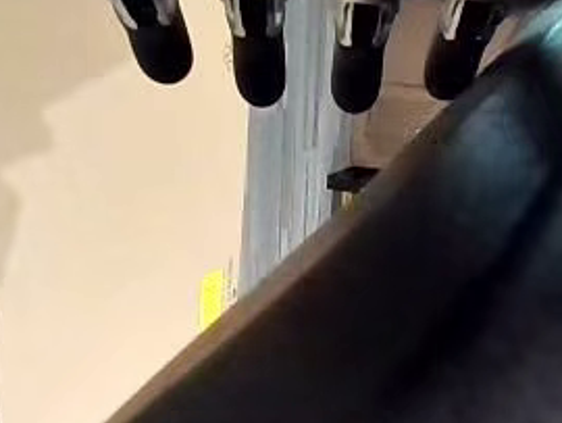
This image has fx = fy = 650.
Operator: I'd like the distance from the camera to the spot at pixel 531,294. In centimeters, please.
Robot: 8.1 cm.
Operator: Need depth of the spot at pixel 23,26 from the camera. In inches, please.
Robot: 13.7 in.
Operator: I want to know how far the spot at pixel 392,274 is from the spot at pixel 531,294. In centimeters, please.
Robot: 1.8 cm.
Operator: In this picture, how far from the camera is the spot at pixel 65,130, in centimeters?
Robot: 38.5 cm.
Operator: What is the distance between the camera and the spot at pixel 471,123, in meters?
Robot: 0.099 m.
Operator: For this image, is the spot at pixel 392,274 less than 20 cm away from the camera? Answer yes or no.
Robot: Yes.
